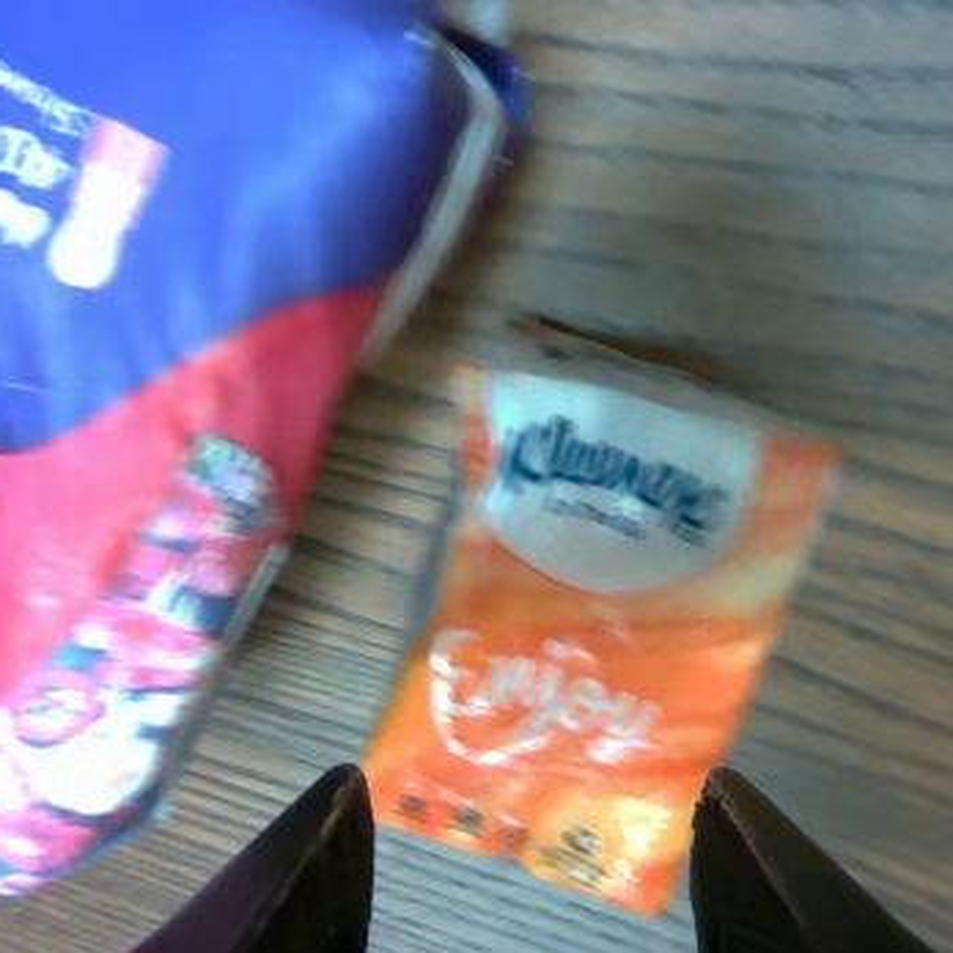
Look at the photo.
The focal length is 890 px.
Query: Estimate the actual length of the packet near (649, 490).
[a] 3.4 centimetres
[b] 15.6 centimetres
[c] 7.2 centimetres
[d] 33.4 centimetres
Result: c
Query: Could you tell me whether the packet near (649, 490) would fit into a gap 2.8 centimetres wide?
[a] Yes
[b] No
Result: b
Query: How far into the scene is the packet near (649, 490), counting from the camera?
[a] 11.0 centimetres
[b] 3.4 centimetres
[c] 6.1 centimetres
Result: a
